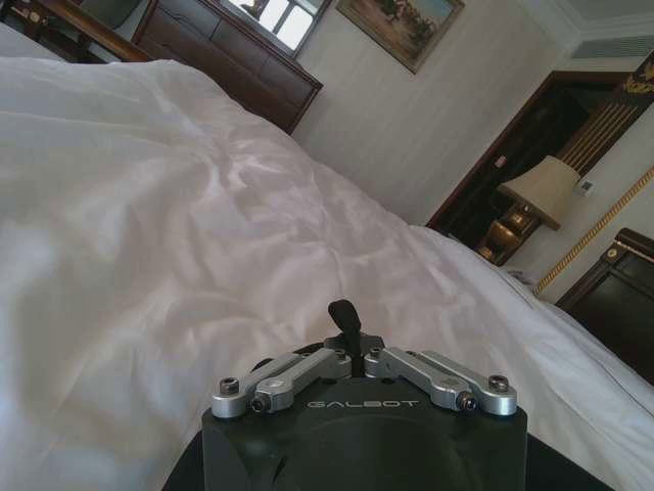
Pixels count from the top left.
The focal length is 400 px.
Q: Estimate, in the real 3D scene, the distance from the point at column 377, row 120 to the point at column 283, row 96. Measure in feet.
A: 3.1
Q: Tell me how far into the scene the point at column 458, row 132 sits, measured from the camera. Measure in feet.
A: 11.4
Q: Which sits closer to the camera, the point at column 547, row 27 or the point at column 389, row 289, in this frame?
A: point at column 389, row 289
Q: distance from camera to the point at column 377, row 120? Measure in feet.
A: 11.0
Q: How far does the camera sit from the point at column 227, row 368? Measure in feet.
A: 0.9
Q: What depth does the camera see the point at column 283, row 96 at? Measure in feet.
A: 9.0
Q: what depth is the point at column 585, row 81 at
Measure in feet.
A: 9.5
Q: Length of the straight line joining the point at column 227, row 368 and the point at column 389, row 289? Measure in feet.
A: 1.4
